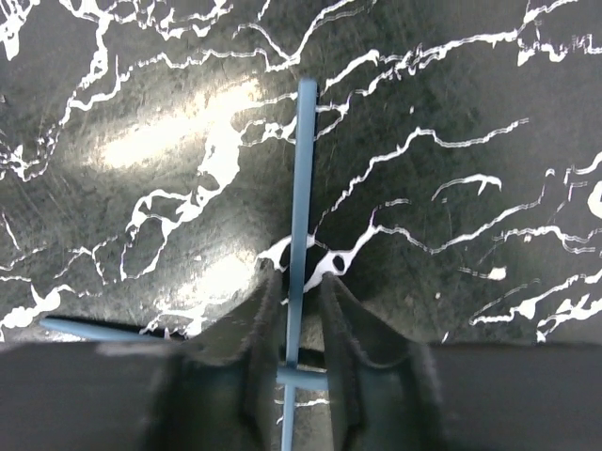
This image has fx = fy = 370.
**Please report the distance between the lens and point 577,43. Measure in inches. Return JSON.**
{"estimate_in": 5.3}

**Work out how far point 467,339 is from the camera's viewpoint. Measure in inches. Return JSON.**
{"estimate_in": 6.2}

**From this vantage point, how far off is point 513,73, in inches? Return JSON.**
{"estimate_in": 5.4}

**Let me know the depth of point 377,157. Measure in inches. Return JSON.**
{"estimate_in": 5.6}

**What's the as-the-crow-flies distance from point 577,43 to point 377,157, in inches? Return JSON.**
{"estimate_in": 3.3}

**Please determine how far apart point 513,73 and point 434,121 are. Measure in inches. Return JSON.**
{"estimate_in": 1.3}

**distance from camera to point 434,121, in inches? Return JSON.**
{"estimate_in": 5.5}

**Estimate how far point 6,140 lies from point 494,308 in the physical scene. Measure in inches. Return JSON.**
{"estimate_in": 8.2}

